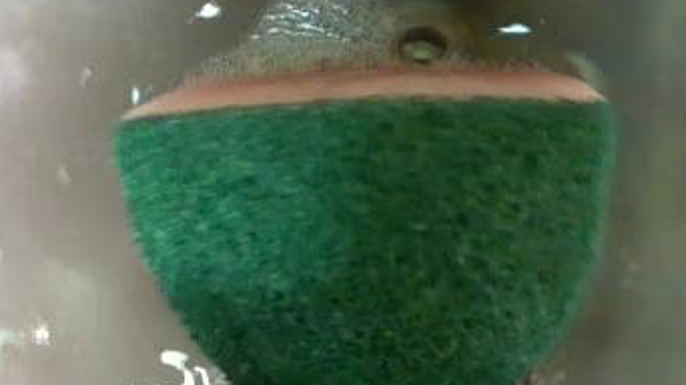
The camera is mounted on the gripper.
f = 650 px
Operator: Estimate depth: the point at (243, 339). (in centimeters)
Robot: roughly 7.7 centimeters
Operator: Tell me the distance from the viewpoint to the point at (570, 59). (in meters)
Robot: roughly 0.091 meters
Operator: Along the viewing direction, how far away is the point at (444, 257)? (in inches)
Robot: roughly 2.8 inches
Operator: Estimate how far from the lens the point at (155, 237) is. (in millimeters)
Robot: roughly 77 millimeters
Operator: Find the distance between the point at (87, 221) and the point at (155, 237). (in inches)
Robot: roughly 1.3 inches
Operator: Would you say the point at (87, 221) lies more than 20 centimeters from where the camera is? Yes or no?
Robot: no
